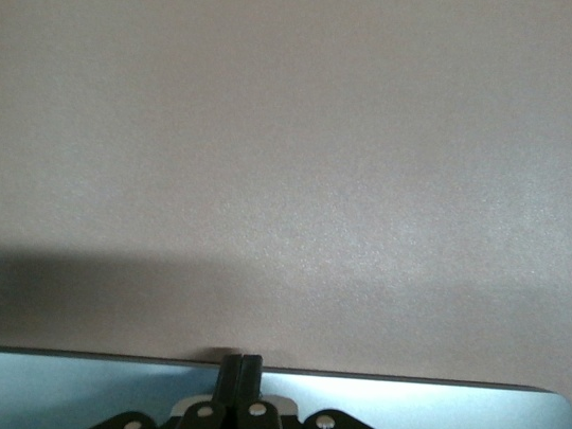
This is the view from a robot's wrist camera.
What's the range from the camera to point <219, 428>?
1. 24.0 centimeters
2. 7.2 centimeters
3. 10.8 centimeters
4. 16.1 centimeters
3
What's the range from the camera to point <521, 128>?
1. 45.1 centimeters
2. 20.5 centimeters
2
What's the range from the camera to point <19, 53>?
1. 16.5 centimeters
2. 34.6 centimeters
1
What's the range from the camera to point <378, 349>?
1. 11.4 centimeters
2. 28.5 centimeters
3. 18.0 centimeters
3
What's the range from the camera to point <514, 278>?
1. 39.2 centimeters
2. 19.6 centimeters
2
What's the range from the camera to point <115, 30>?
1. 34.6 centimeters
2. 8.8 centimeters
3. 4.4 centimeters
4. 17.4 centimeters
4
